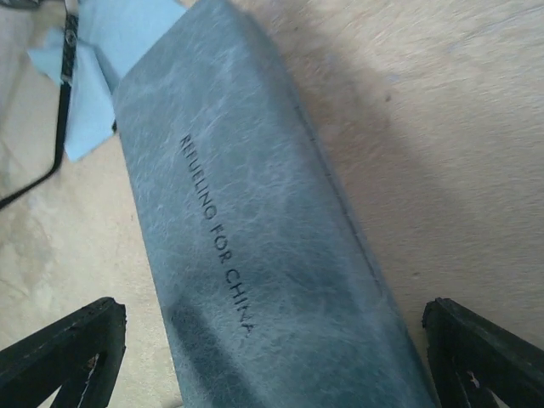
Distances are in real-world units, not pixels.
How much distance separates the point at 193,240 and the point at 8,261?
0.227 m

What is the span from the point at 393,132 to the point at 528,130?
3.6 cm

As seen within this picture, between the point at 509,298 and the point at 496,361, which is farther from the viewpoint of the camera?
the point at 509,298

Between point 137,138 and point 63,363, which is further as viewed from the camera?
point 137,138

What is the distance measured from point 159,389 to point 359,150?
0.137 metres

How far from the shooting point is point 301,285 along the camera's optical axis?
83 mm

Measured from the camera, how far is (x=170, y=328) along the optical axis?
105 millimetres

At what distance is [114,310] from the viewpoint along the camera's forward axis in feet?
0.291

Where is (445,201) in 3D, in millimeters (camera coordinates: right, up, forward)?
(52, 0, 99)

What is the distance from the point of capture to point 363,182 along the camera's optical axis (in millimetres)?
113

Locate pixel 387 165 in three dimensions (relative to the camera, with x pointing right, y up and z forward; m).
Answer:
(0.038, 0.012, 0.110)

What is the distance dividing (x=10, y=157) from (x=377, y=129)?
29.3 centimetres

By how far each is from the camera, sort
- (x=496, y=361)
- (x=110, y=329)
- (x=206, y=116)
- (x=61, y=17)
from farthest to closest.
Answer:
(x=61, y=17) > (x=206, y=116) > (x=110, y=329) > (x=496, y=361)

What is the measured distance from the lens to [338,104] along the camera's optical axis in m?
0.122

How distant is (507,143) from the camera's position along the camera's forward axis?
9.3cm

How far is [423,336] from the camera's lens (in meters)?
0.097

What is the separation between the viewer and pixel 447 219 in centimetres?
9.8

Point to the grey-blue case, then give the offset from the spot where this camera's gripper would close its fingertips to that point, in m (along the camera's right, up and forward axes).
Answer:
(255, 246), offset (-0.005, 0.021, -0.004)
